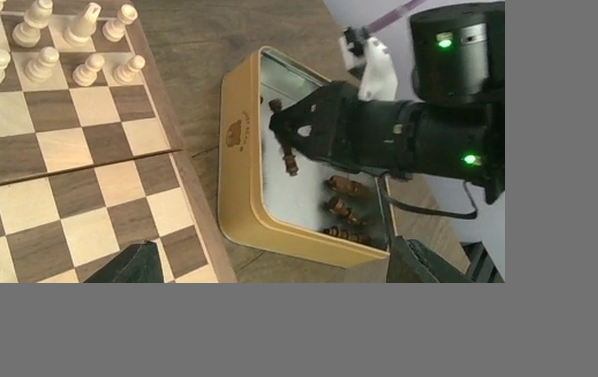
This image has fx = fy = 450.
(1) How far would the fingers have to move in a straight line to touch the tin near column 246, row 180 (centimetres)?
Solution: 27.8 centimeters.
